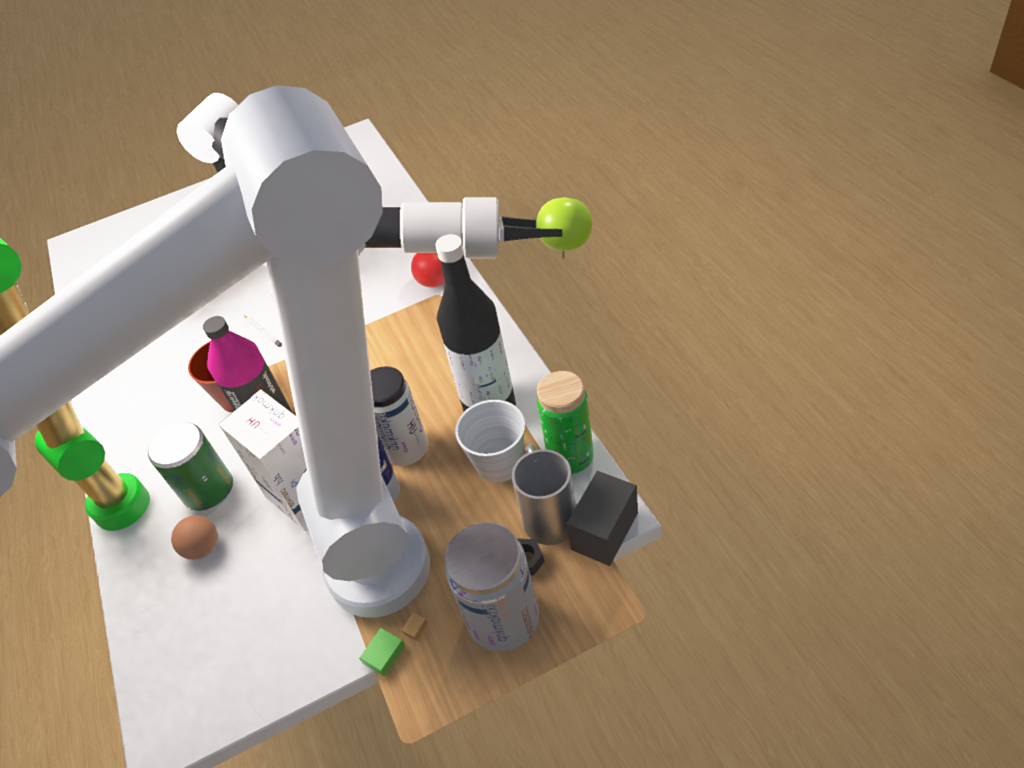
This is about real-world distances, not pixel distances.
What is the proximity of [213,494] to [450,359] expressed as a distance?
37.1 centimetres

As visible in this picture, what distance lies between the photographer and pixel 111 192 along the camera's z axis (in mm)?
3089

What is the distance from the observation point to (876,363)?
82.66 inches

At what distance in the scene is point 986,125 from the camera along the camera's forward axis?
2.642 metres

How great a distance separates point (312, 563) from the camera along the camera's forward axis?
1083 millimetres

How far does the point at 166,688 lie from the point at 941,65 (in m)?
3.012

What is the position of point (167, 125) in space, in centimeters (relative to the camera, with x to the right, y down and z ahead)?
(-135.5, -101.7, 334.8)

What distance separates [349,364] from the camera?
76.4 centimetres

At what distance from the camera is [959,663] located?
161.0 centimetres

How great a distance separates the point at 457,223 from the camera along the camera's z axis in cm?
105.3

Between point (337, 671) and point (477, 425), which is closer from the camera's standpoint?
point (337, 671)

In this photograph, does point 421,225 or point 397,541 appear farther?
point 421,225

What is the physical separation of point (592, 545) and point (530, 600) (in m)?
0.114

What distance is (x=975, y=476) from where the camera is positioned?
1861mm

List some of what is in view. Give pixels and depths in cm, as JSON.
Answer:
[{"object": "can", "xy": [190, 466], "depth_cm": 109.2}]

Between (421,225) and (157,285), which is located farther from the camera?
(421,225)

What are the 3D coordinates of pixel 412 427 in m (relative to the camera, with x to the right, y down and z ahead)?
(-0.130, 0.057, 1.114)

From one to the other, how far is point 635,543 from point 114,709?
4.344 ft
